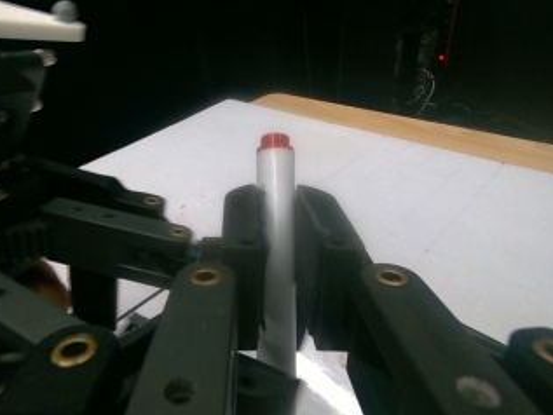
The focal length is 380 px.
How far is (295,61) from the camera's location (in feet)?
4.831

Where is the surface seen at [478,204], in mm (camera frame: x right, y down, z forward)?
(164, -2, 323)

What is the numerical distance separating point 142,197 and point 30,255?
0.040 metres

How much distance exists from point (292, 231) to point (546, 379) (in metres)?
0.054

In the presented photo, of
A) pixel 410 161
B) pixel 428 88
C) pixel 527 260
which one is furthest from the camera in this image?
pixel 428 88

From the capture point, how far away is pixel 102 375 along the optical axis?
4.7cm

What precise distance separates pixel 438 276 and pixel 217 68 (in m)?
1.314

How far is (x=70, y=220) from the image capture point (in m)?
0.112

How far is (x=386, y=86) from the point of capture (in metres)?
1.672

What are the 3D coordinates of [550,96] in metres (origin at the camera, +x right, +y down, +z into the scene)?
(1.027, -0.417, 1.509)

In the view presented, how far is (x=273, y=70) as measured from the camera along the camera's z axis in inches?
57.76

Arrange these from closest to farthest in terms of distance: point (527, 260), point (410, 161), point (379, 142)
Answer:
point (527, 260)
point (410, 161)
point (379, 142)

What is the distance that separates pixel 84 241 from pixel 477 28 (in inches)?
77.18

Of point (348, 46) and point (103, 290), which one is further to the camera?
point (348, 46)

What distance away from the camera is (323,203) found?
8.9cm

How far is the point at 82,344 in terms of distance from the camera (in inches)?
2.03

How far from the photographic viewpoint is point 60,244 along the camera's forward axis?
0.114 metres

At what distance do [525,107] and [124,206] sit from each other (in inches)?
72.72

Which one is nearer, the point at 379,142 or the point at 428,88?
the point at 379,142

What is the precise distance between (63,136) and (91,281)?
101.9 cm

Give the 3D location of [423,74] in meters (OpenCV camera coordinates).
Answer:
(0.685, -0.628, 1.840)

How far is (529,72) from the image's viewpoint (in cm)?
154.7

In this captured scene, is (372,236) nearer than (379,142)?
Yes
